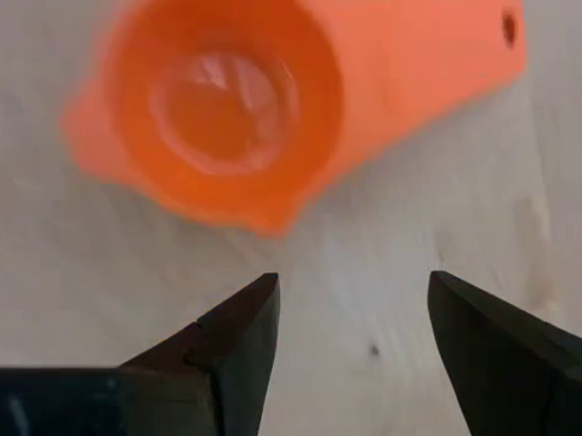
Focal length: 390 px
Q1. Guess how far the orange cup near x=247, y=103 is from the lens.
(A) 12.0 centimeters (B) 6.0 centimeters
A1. (A) 12.0 centimeters

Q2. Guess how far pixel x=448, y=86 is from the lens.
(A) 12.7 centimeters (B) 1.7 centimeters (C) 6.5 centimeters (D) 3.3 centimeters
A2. (A) 12.7 centimeters

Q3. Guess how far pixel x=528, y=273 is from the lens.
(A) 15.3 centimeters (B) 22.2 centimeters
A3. (A) 15.3 centimeters

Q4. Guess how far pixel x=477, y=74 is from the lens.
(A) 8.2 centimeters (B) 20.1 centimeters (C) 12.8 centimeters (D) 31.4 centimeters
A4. (C) 12.8 centimeters

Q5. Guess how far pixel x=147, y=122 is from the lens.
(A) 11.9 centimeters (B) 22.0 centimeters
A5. (A) 11.9 centimeters

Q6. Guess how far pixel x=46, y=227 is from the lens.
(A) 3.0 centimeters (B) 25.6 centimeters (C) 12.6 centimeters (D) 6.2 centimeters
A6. (C) 12.6 centimeters

